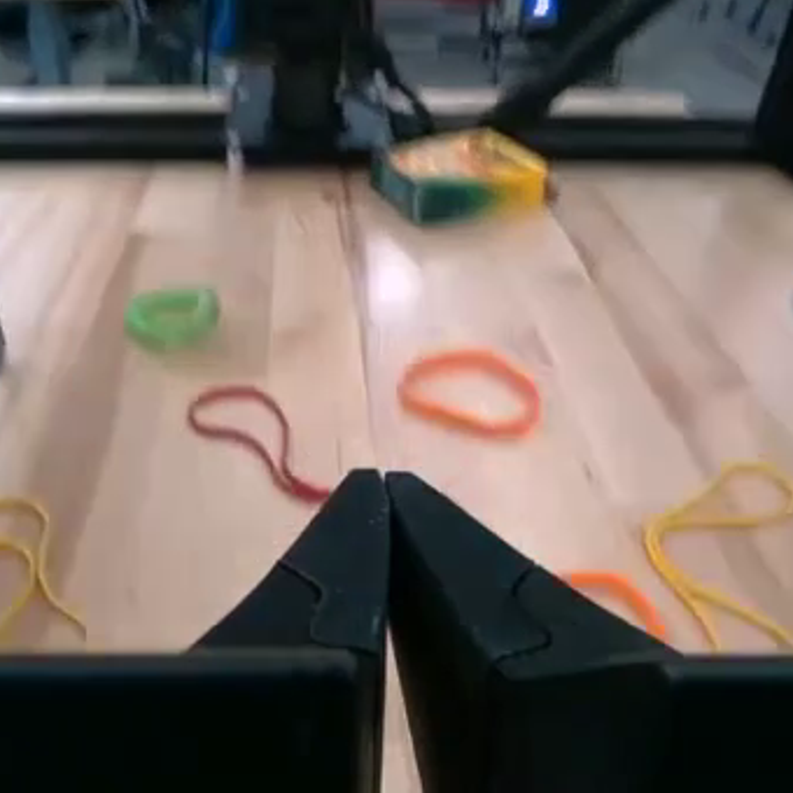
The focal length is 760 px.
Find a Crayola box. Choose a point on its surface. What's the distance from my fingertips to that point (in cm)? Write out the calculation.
Where the fingertips would meet: pixel (386, 512), depth ~ 11.0 cm
Crayola box: pixel (458, 176), depth ~ 48.8 cm
Forward = object depth - fingertip depth = 48.8 - 11.0 = 37.8 cm
Right of the fingertips ~ 8.2 cm
Down from the fingertips ~ -15.1 cm
Straight-line distance = sqrt(forward**2 + right**2 + down**2) = sqrt(37.8**2 + 8.2**2 + (-15.1)**2) = 41.5 cm
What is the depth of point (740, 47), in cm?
347.5
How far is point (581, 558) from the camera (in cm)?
27.2
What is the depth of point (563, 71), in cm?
53.8
